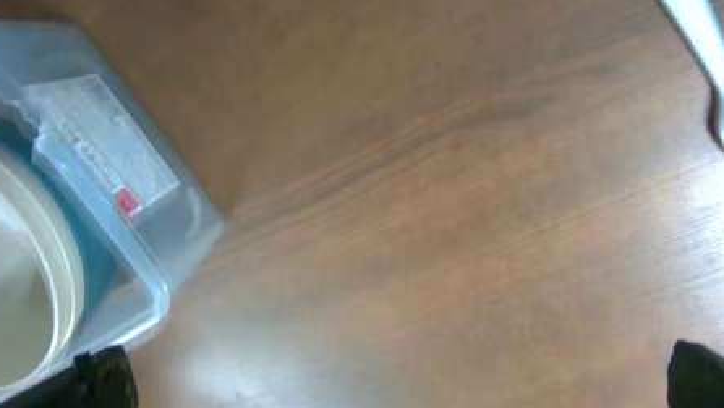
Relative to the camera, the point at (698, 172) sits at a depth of 11.4 in.
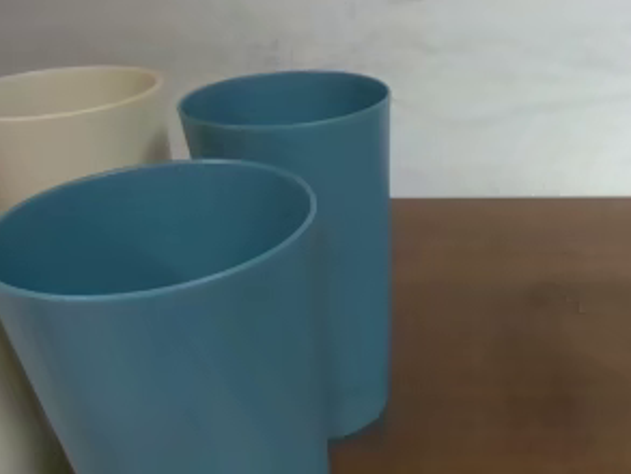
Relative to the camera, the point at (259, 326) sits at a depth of 7.3 in.
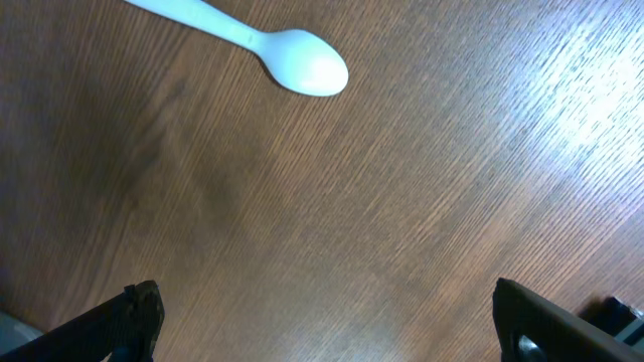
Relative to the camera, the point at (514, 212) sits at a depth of 8.3 in.
